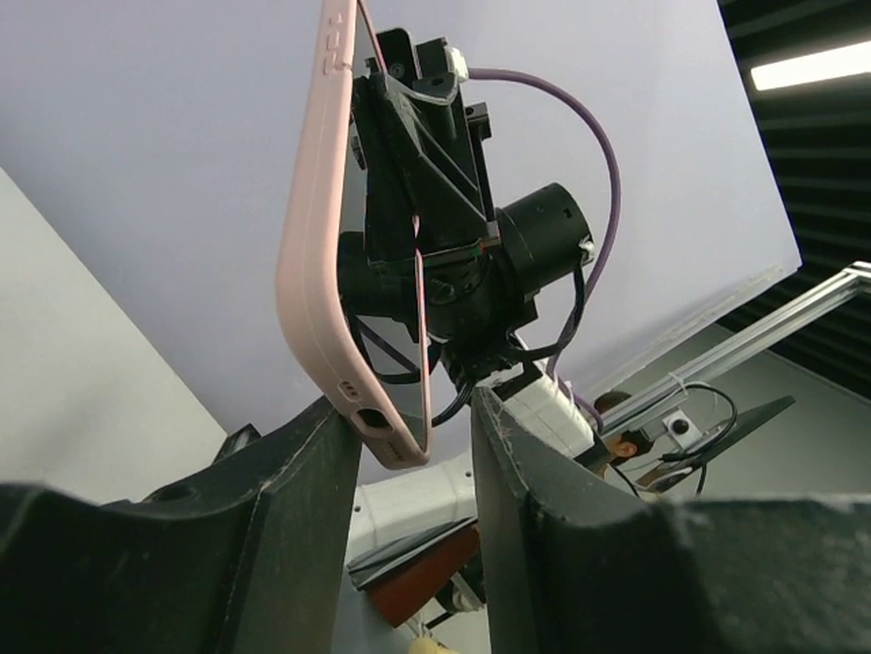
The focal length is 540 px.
| the pink case at (328,354) distance (gripper tips) | 5.5 cm |
| the phone at (361,375) sideways distance from gripper | 0.8 cm to the left |
